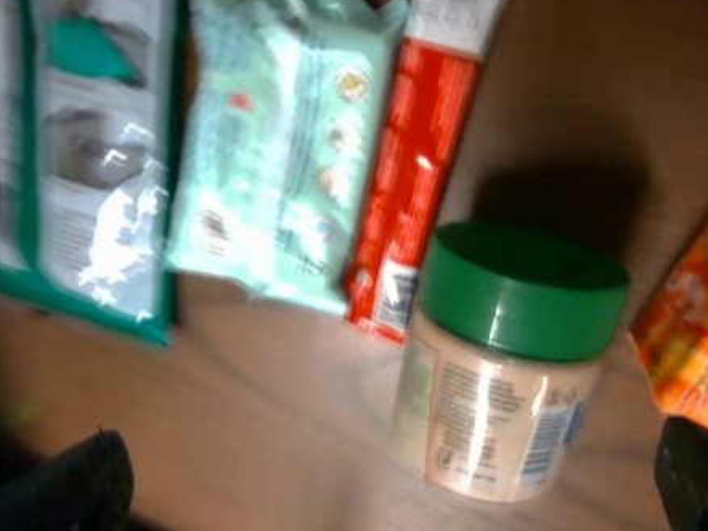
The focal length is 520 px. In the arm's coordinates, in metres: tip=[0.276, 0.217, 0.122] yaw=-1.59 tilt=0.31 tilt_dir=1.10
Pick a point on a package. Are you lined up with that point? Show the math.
Package: at (299, 47)
Going straight down, the gripper lands at: (447, 329)
Error right in the picture: about -0.063 m
Error up in the picture: about 0.087 m
Picture right, in the arm's axes = (cos(yaw), sin(yaw)) = (cos(-1.59), sin(-1.59)) = (-0.019, -1.000)
Picture up, in the arm's axes = (-sin(yaw), cos(yaw)) = (1.000, -0.019)
Move = error right * picture right + error up * picture up = -0.063 * (-0.019, -1.000) + 0.087 * (1.000, -0.019) = (0.088, 0.061) m
New position = tip + move = (0.276, 0.217) + (0.088, 0.061) = (0.364, 0.278) m
Length of the move = sqrt(0.088^2 + 0.061^2) = 0.107 m
Lined up (within 0.02 m)? 0.107 >= 0.02, so no
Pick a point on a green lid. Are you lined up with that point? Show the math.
Green lid: at (524, 294)
Going straight down, the gripper lands at: (447, 329)
Error right in the picture: about 0.022 m
Error up in the picture: about 0.015 m
Picture right, in the arm's axes = (cos(yaw), sin(yaw)) = (cos(-1.59), sin(-1.59)) = (-0.019, -1.000)
Picture up, in the arm's axes = (-sin(yaw), cos(yaw)) = (1.000, -0.019)
Move = error right * picture right + error up * picture up = 0.022 * (-0.019, -1.000) + 0.015 * (1.000, -0.019) = (0.015, -0.022) m
New position = tip + move = (0.276, 0.217) + (0.015, -0.022) = (0.291, 0.195) m
Length of the move = sqrt(0.015^2 + (-0.022)^2) = 0.027 m
Lined up (within 0.02 m)? 0.027 >= 0.02, so no
